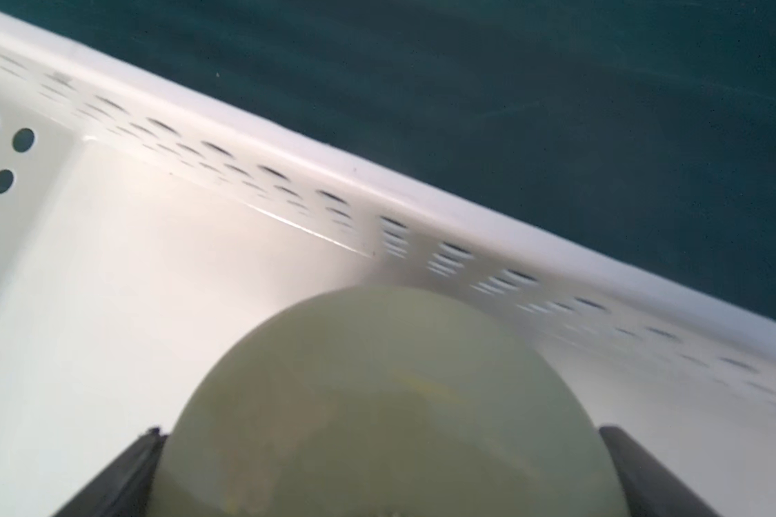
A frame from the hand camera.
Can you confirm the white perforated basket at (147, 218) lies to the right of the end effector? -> nope
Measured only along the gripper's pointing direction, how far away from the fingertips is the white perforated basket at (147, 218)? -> 9.0 cm
